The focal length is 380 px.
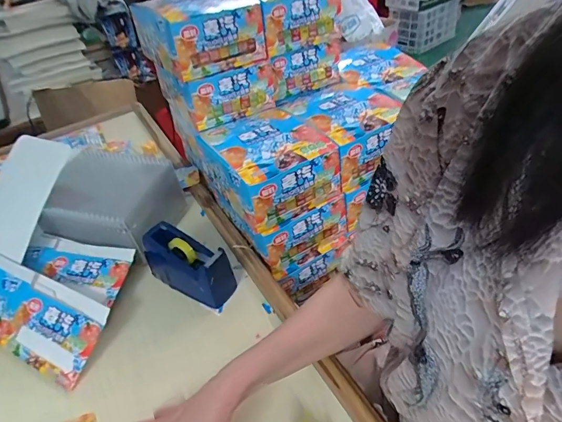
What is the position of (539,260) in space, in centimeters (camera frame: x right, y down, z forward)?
(11.4, 2.2, 17.0)

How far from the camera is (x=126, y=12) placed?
193.5cm

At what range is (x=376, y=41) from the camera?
2.325m

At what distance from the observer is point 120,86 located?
1.142 meters

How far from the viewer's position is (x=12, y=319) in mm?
542

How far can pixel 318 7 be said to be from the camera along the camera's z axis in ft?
2.098

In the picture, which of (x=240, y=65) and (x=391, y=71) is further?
(x=391, y=71)

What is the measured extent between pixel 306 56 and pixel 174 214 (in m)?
0.371

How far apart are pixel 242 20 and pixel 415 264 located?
0.471 m

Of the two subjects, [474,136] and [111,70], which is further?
[111,70]

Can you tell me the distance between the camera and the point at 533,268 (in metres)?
0.171

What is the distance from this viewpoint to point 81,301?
0.533m

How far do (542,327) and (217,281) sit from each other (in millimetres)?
407

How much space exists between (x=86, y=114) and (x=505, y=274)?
1.231 metres

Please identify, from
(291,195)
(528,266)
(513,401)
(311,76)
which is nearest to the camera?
(528,266)

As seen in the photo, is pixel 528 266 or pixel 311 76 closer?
pixel 528 266

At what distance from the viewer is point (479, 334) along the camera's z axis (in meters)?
0.222

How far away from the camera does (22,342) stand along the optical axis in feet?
1.713

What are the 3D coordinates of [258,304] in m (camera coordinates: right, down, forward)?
(-0.033, 0.134, 0.550)

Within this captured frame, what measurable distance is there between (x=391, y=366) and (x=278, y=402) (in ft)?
0.453

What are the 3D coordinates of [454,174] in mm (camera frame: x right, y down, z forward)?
(108, -23, 238)

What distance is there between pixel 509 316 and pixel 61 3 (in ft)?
7.227

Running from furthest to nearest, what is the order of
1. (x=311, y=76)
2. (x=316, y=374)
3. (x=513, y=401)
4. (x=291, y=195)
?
1. (x=311, y=76)
2. (x=291, y=195)
3. (x=316, y=374)
4. (x=513, y=401)
